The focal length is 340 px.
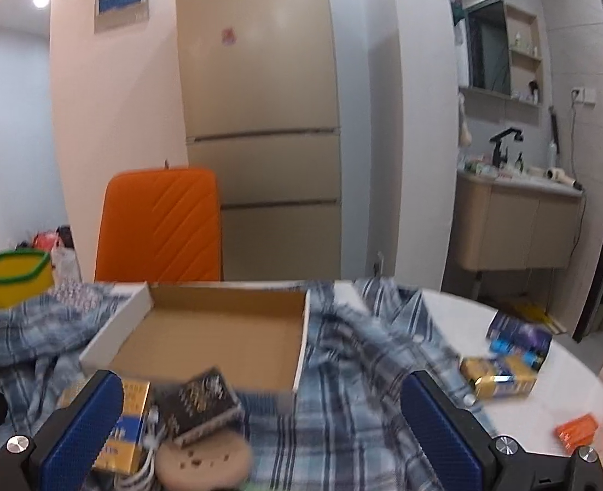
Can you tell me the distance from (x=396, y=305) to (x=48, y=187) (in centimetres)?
351.9

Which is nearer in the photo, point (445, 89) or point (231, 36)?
point (231, 36)

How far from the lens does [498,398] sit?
0.29 m

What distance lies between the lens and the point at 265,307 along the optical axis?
444 mm

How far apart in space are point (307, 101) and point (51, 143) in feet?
10.11

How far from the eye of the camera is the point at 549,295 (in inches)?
65.16

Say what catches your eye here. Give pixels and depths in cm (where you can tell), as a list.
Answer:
- open cardboard box (114, 338): 35.9 cm
- dark blue box (519, 333): 37.3 cm
- orange packet (579, 429)
- black box (202, 404): 23.8 cm
- rumpled blue plaid cloth (371, 432): 26.5 cm
- gold pack (503, 374): 29.7 cm

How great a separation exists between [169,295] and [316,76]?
0.86m

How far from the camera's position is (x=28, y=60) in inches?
82.18

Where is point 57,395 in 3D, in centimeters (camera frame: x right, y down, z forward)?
(-25.8, 15.6, 26.1)

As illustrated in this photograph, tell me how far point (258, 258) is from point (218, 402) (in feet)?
3.17

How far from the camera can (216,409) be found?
0.23 meters

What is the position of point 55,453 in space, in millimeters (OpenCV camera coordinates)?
(-57, 48, 51)

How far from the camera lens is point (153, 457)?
210mm

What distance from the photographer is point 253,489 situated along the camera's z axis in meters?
0.21

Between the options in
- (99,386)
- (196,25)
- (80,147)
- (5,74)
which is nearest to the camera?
(99,386)

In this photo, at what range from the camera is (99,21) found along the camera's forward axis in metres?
1.23

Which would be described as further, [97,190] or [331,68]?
[97,190]
